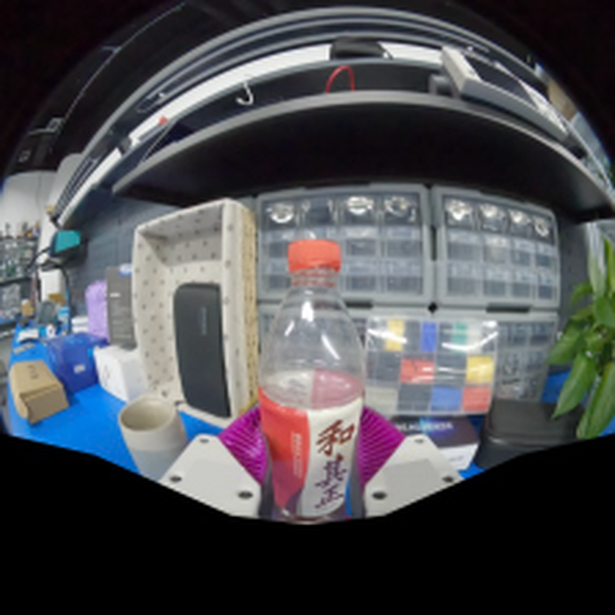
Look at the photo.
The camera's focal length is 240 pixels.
Query: Can you tell if the spot at pixel (x=484, y=372) is closer to the camera than the small white cup? (Y/N)
Result: N
